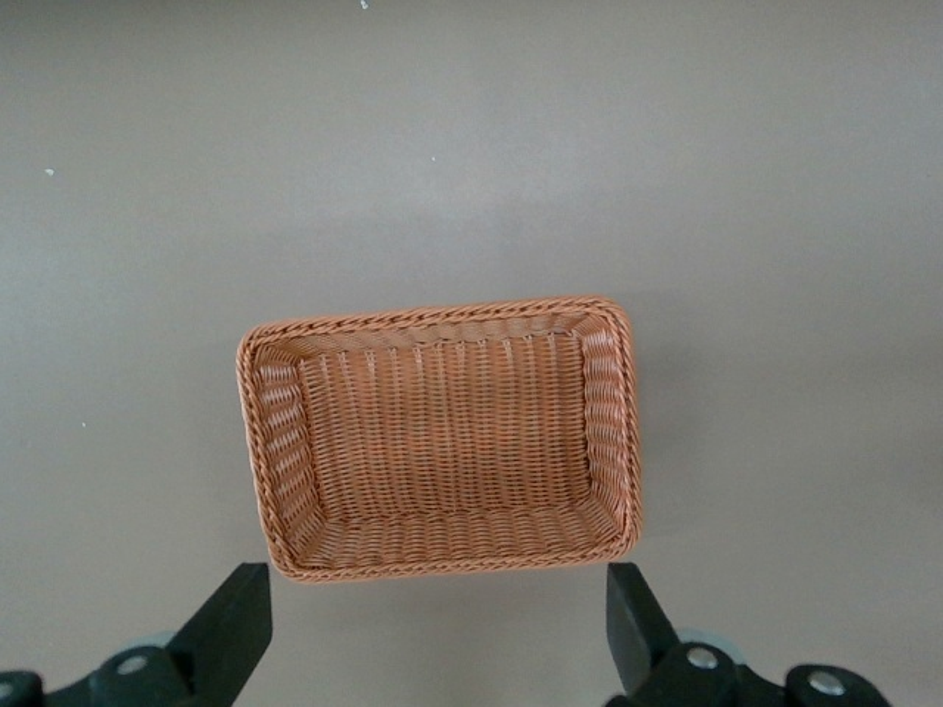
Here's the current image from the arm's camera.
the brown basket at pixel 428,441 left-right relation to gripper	left
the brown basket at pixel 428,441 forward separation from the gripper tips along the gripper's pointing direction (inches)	15.6
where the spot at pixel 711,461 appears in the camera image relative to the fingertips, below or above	above
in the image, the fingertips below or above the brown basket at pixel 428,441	below
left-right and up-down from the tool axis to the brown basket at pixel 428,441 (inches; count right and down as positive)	-1.5, 2.1
